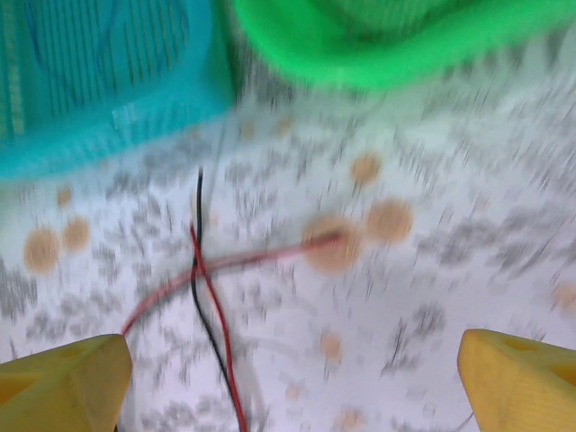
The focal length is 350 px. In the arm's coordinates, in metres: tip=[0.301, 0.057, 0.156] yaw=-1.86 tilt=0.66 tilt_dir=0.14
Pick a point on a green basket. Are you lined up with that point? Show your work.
Green basket: at (343, 60)
Going straight down, the gripper lands at: (360, 302)
Gap right in the picture ≈ 0.010 m, ignoring height (the point only appears left of the landing spot because of the viewpoint)
Gap up in the picture ≈ 0.105 m
Picture right, in the arm's axes = (cos(yaw), sin(yaw)) = (cos(-1.86), sin(-1.86)) = (-0.285, -0.958)
Picture up, in the arm's axes = (-sin(yaw), cos(yaw)) = (0.958, -0.285)
Move = gap right × picture right + gap up × picture up = 0.010 × (-0.285, -0.958) + 0.105 × (0.958, -0.285) = (0.098, -0.040) m
New position = tip + move = (0.301, 0.057) + (0.098, -0.040) = (0.399, 0.017) m
Length of the move = √(0.098² + (-0.040)²) = 0.106 m
Lined up (within 0.02 m)? 0.106 ≥ 0.02, so no
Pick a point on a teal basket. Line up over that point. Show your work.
Teal basket: at (103, 76)
Going straight down, the gripper lands at: (360, 302)
Gap right in the picture ≈ -0.212 m
Gap up in the picture ≈ 0.190 m
Picture right, in the arm's axes = (cos(yaw), sin(yaw)) = (cos(-1.86), sin(-1.86)) = (-0.285, -0.958)
Picture up, in the arm's axes = (-sin(yaw), cos(yaw)) = (0.958, -0.285)
Move = gap right × picture right + gap up × picture up = -0.212 × (-0.285, -0.958) + 0.190 × (0.958, -0.285) = (0.242, 0.149) m
New position = tip + move = (0.301, 0.057) + (0.242, 0.149) = (0.543, 0.206) m
Length of the move = √(0.242² + 0.149²) = 0.284 m
Lined up already (within 0.02 m)? 0.284 ≥ 0.02, so no
